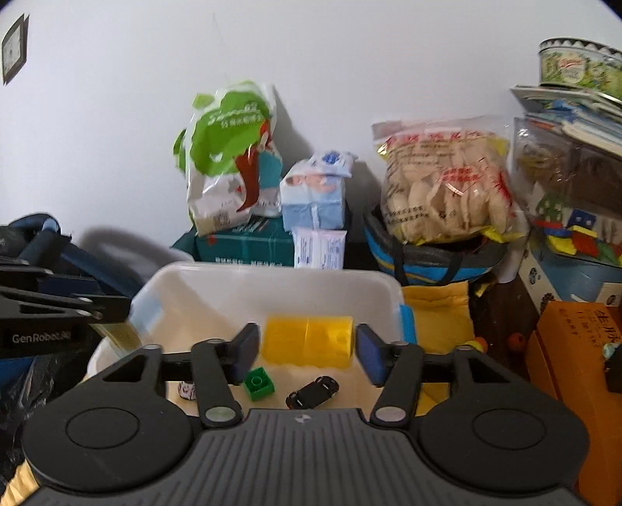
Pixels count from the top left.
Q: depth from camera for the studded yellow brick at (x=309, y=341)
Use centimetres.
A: Roughly 13.4 centimetres.
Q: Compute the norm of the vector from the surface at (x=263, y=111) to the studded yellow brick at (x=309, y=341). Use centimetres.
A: Roughly 48.9 centimetres.
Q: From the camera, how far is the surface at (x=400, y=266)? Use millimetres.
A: Roughly 427 millimetres.
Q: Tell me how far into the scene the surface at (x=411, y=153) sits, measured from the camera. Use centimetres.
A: Roughly 45.4 centimetres.
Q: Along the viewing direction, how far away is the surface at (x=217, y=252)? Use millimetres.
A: Roughly 527 millimetres.
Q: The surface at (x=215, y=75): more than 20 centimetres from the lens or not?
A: Yes.
